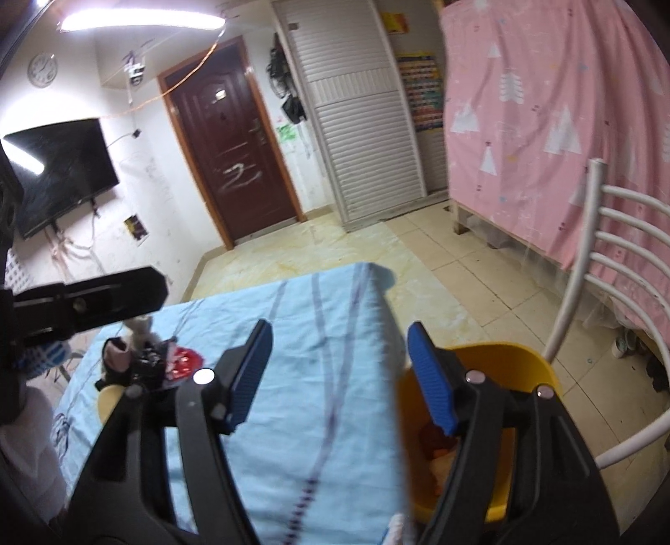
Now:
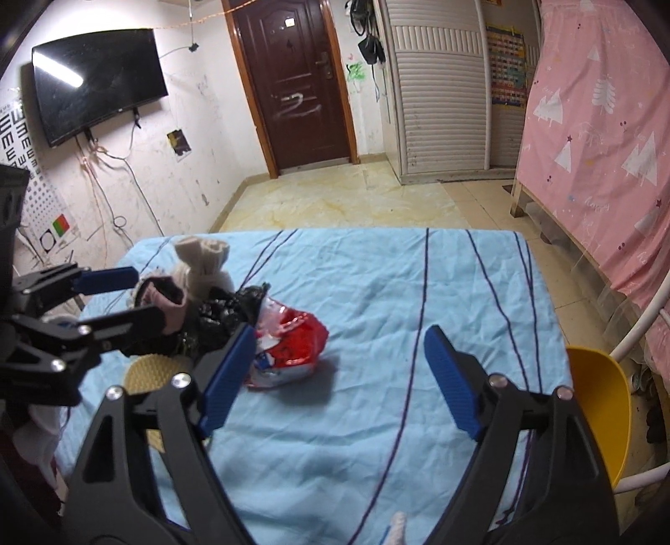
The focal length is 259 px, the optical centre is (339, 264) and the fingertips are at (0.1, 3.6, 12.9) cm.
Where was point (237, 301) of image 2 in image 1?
[156, 348]
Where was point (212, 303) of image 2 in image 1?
[144, 350]
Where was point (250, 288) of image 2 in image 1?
[167, 340]
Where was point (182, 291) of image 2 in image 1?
[126, 344]
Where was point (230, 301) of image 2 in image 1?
[154, 348]
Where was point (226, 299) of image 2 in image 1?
[152, 347]
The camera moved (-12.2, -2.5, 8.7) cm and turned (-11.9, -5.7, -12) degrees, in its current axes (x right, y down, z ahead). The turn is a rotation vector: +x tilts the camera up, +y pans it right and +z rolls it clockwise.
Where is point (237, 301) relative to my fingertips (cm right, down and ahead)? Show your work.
Match in image 1: (156, 348)
Lens distortion: too large to triangulate
Estimated depth ≈ 17.3 cm
Right of the camera ≈ -7.3 cm
Down from the camera ≈ 2.6 cm
Offset = (right, down, depth) - fingertips = (-7.3, 2.6, 17.3) - (0.1, 3.6, 12.9) = (-7.4, -1.0, 4.4) cm
Would closing now pinch that exact spot? no
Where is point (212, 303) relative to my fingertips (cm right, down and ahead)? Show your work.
Match in image 1: (144, 350)
Lens distortion: too large to triangulate
Estimated depth ≈ 17.4 cm
Right of the camera ≈ -9.4 cm
Down from the camera ≈ 2.9 cm
Offset = (right, down, depth) - fingertips = (-9.4, 2.9, 17.4) - (0.1, 3.6, 12.9) = (-9.5, -0.7, 4.5) cm
Would closing now pinch that exact spot? no
